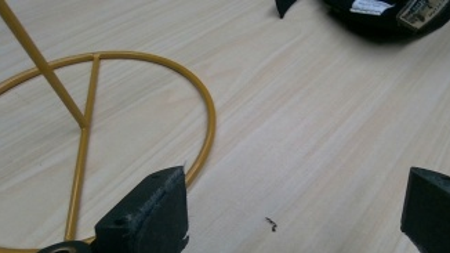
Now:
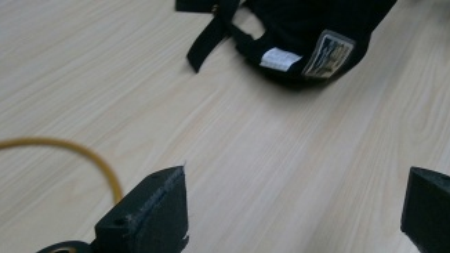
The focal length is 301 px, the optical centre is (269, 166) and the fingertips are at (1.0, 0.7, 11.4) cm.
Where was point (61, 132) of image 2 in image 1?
[158, 51]
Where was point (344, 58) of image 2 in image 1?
[440, 8]
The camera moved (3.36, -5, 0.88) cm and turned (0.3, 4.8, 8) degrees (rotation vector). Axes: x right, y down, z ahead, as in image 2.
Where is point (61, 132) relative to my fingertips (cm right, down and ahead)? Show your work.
Match in image 1: (158, 51)
Lens distortion: small
Corrected for the turn = (158, 51) rotated by (-0.3, -4.8, -8) degrees = (113, 67)
Shift in y = 67 − 132 = -65 px
Pixels from centre = 67 − 166 = -99 px
Depth = (focal length × move down − pixels from centre × move ahead) ÷ shift = (301 × (-5) − (-99) × 0.88) ÷ (-65) = (-1505 − (-87.12)) ÷ (-65) = -1417.88 ÷ (-65) = 21.8 cm
Right of the camera ≈ -15.3 cm
Down from the camera ≈ -2.5 cm
Offset = (right, down, depth) − fingertips = (-15.3, -2.5, 21.8) − (1.0, 0.7, 11.4) = (-16.3, -3.2, 10.4) cm
Would the fingertips close on that exact spot? no
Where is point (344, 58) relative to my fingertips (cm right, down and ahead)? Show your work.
Match in image 1: (440, 8)
Lens distortion: small
Corrected for the turn = (440, 8) rotated by (-0.3, -4.8, -8) degrees = (386, -3)
Shift in y = -3 − 58 = -61 px
Pixels from centre = -3 − 166 = -169 px
Depth = (focal length × move down − pixels from centre × move ahead) ÷ shift = (301 × (-5) − (-169) × 0.88) ÷ (-61) = (-1505 − (-148.72)) ÷ (-61) = -1356.28 ÷ (-61) = 22.2 cm
Right of the camera = (x − centre x) × depth ÷ focal length = (344 − 269) × 22.2 ÷ 301 = 5.5 cm
Down from the camera = (y − centre y) × depth ÷ focal length = (58 − 166) × 22.2 ÷ 301 = -8.0 cm
Offset = (right, down, depth) − fingertips = (5.5, -8.0, 22.2) − (1.0, 0.7, 11.4) = (4.5, -8.7, 10.8) cm
Would the fingertips close on that exact spot? no
